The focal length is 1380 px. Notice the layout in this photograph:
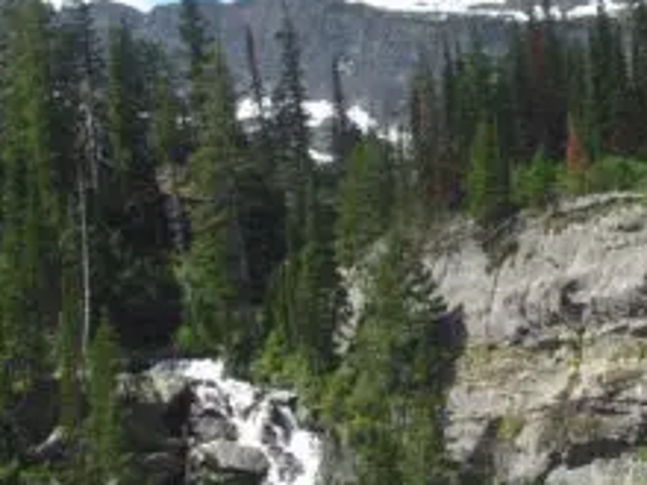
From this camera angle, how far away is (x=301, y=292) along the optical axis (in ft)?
198

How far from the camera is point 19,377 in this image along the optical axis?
199ft

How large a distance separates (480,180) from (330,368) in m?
10.5

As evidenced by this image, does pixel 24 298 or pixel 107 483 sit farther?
pixel 24 298

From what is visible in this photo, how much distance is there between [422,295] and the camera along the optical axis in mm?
56764

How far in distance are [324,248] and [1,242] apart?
16073mm

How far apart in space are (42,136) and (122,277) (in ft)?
27.7

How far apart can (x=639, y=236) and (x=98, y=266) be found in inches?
1149

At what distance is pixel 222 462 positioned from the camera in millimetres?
55852

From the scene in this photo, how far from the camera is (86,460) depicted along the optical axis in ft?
176

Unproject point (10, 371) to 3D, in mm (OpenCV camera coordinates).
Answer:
(-12955, 5451, 59969)

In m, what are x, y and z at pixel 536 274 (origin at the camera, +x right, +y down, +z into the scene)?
(8.61, 1.30, 55.17)

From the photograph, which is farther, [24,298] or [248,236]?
[248,236]

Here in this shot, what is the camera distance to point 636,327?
165 feet

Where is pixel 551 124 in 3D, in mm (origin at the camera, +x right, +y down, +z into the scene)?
(12886, -6693, 77305)

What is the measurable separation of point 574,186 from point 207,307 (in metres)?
19.8

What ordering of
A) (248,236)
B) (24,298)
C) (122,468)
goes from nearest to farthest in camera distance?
(122,468)
(24,298)
(248,236)

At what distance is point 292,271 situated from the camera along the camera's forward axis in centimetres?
6454

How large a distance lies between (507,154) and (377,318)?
17.6 meters

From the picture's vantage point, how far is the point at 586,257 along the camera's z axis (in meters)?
53.6

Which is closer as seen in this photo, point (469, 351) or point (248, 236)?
point (469, 351)

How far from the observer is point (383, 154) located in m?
73.9

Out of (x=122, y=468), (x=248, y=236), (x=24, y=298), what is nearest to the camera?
(x=122, y=468)
